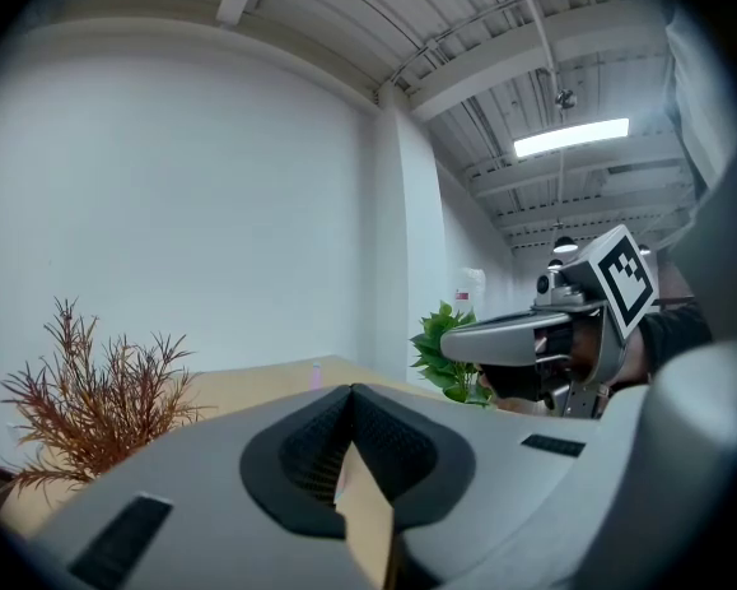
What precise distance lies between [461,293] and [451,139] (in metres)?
2.44

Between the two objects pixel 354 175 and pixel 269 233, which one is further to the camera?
pixel 354 175

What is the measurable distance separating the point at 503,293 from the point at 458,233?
2.81 meters

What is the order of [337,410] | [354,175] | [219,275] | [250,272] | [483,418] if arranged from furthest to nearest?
[354,175] → [250,272] → [219,275] → [337,410] → [483,418]

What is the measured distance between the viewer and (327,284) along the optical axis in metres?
1.00

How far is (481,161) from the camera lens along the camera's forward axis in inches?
109.85

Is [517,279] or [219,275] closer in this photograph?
[219,275]

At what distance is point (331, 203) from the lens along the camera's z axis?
1.02 meters

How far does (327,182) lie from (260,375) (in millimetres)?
1050

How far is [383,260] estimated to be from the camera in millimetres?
1260

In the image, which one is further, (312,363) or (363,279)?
(363,279)

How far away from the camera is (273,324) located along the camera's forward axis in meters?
0.78

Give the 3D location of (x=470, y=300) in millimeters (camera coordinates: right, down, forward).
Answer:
(974, 52, 1738)

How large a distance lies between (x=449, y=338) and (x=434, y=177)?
1.92 m

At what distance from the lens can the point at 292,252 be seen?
0.85 meters

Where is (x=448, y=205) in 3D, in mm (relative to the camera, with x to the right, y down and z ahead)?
(1120, -1220, 2418)

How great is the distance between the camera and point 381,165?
1.30 metres

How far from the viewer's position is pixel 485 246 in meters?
3.54

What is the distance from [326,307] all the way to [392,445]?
3.128ft

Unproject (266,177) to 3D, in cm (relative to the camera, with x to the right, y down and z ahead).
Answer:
(-47.4, -55.4, 74.5)

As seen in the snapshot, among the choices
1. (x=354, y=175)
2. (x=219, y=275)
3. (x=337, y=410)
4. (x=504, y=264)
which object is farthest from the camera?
(x=504, y=264)

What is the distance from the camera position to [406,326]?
1158 mm

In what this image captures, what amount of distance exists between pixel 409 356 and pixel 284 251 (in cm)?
92.2
